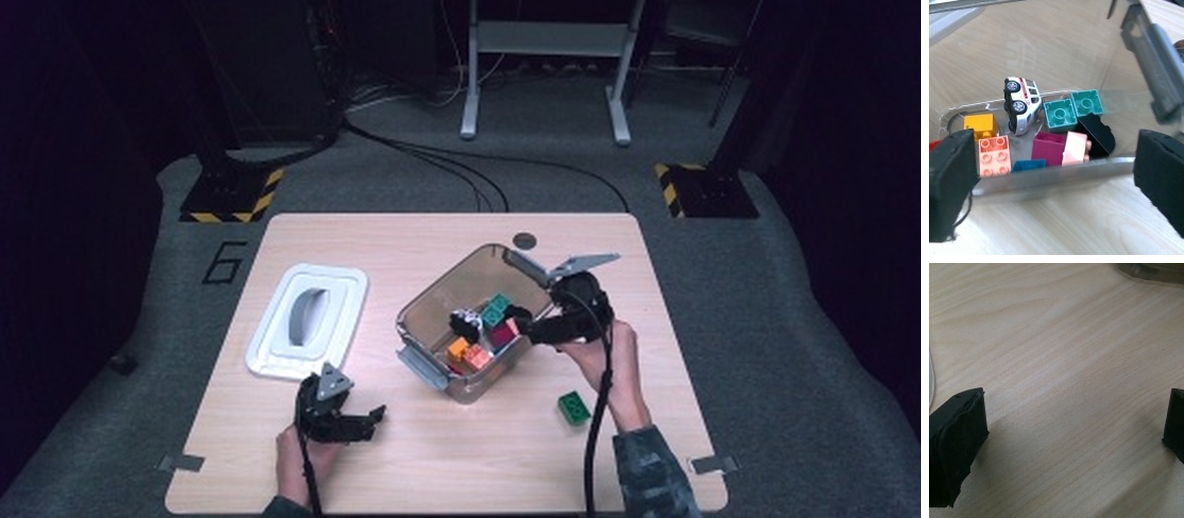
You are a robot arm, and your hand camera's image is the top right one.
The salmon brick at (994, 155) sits 24 centimeters from the camera.
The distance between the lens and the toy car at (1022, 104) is 24 centimeters.
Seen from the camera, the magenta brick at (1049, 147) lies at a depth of 23 centimeters.
